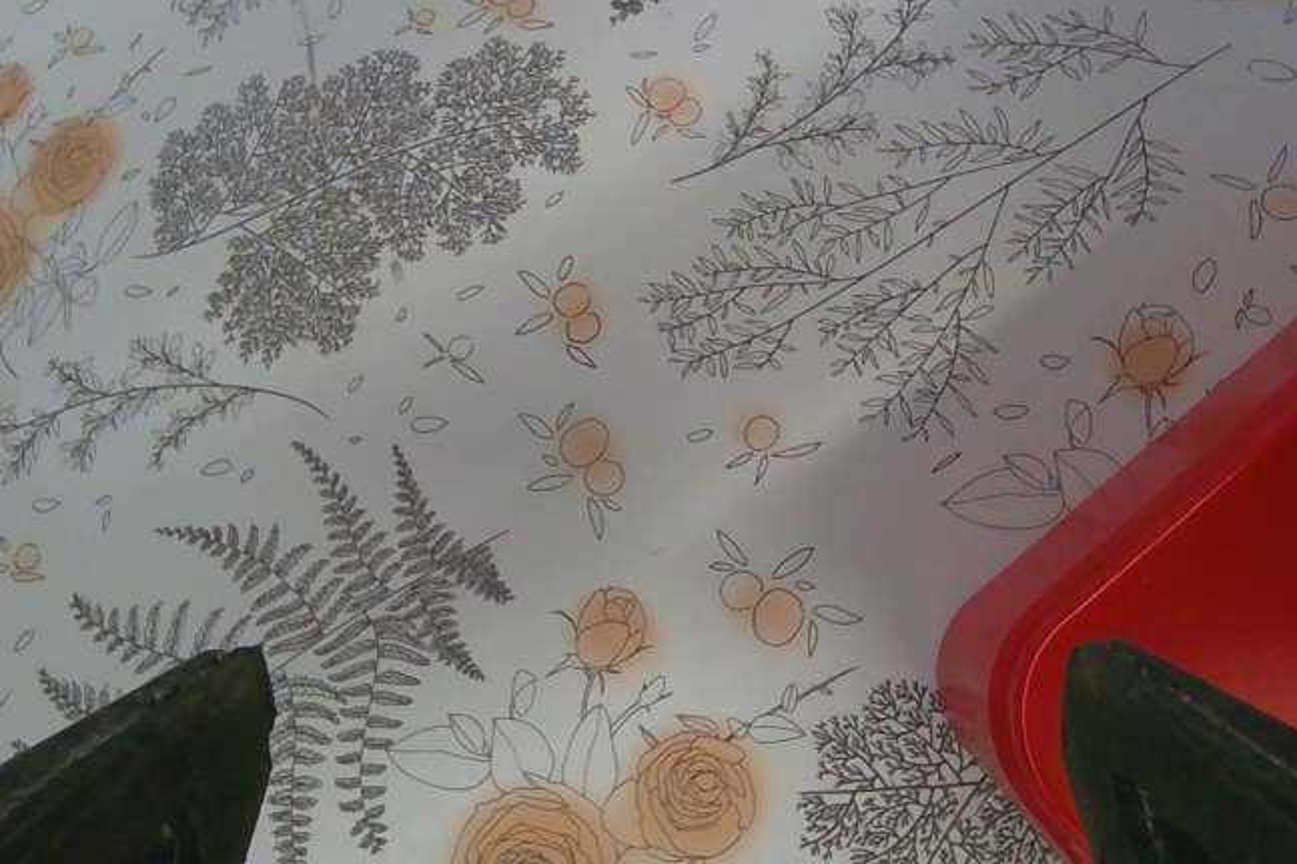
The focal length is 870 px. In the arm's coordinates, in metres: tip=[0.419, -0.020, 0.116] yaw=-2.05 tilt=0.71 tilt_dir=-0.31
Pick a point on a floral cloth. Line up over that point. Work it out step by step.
Floral cloth: at (496, 301)
Going straight down, the gripper lands at: (733, 651)
Gap right in the picture: about -0.058 m
Gap up in the picture: about 0.087 m
Picture right, in the arm's axes = (cos(yaw), sin(yaw)) = (cos(-2.05), sin(-2.05)) = (-0.461, -0.887)
Picture up, in the arm's axes = (-sin(yaw), cos(yaw)) = (0.887, -0.461)
Move = gap right * picture right + gap up * picture up = -0.058 * (-0.461, -0.887) + 0.087 * (0.887, -0.461) = (0.104, 0.011) m
Goal = tip + move = (0.419, -0.020) + (0.104, 0.011) = (0.523, -0.009) m
Distance to move = sqrt(0.104^2 + 0.011^2) = 0.105 m
Lined up before the move (within 0.02 m)? 0.105 >= 0.02, so no
